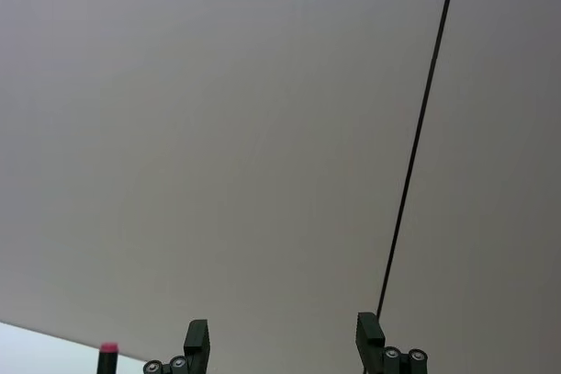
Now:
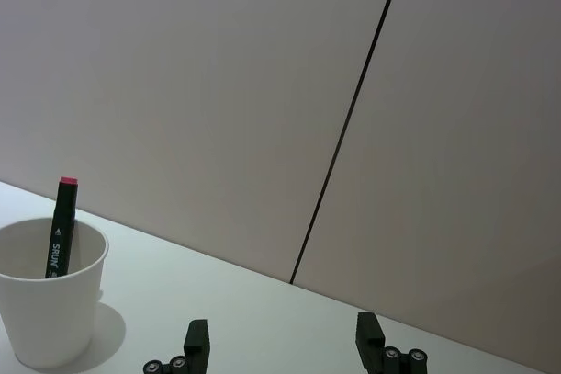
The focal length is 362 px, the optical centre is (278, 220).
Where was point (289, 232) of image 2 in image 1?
[343, 361]
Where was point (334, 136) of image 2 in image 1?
[381, 253]
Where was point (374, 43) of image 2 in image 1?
[410, 159]
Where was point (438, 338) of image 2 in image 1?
out of view
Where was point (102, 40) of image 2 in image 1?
[135, 184]
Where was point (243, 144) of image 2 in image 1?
[283, 271]
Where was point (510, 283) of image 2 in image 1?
out of view
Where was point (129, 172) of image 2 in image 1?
[163, 309]
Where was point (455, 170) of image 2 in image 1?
[524, 276]
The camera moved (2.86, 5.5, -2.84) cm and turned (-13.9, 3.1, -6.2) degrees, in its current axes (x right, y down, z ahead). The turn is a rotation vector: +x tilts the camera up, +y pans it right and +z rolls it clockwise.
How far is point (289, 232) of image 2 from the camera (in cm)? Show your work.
Match in image 1: (343, 361)
Lens distortion: small
Without the rotation = (343, 361) rotated by (13.9, -3.1, 6.2) degrees = (310, 271)
Shift in y = 271 - 232 = 39 px
Pixels from centre = 271 - 220 = 51 px
Depth = (focal length · move down - pixels from centre · move ahead) / shift = (362 · 5.5 - 51 · (-2.84)) / 39 = (1991 - (-144.84)) / 39 = 2135.84 / 39 = 54.8 cm
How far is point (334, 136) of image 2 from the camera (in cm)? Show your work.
Match in image 1: (381, 253)
Lens distortion: small
Without the rotation = (381, 253) rotated by (13.9, -3.1, 6.2) degrees = (361, 175)
Shift in y = 175 - 136 = 39 px
Pixels from centre = 175 - 220 = -45 px
Depth = (focal length · move down - pixels from centre · move ahead) / shift = (362 · 5.5 - (-45) · (-2.84)) / 39 = (1991 - 127.8) / 39 = 1863.2 / 39 = 47.8 cm
